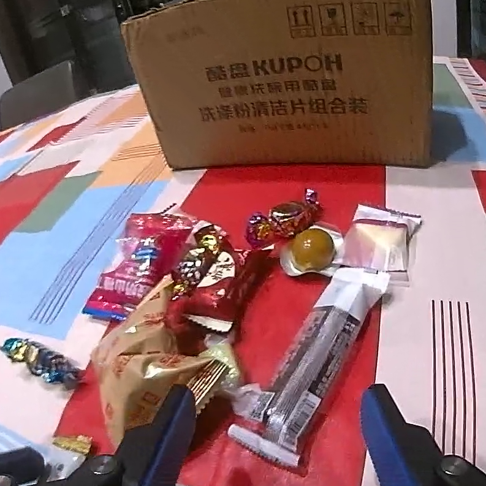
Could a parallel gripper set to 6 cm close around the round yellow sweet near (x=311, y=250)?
Yes.
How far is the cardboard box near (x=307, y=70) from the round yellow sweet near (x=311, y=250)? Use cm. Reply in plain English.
From the cardboard box near (x=307, y=70) to the round yellow sweet near (x=311, y=250) it is 13.5 cm.
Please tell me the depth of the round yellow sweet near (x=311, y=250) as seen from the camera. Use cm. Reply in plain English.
The round yellow sweet near (x=311, y=250) is at a depth of 21.4 cm.
